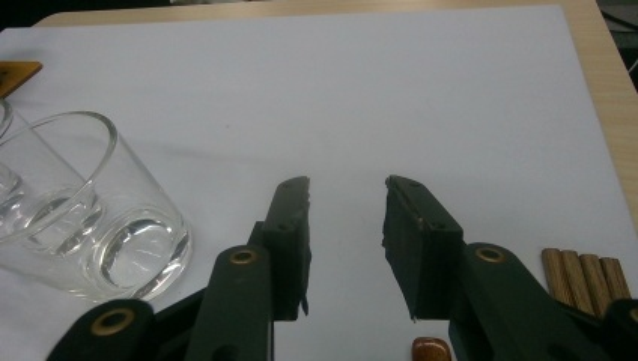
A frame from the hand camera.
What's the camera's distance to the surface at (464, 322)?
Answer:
6.9 cm
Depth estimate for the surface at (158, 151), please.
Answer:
26.0 cm
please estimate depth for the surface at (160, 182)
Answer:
23.8 cm
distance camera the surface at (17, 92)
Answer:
36.3 cm
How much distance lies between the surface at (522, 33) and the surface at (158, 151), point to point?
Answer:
31.7 cm
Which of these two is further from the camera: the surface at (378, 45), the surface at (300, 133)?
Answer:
the surface at (378, 45)
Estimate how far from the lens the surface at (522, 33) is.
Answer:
27.4 cm
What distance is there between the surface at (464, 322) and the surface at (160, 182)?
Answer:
22.6 cm
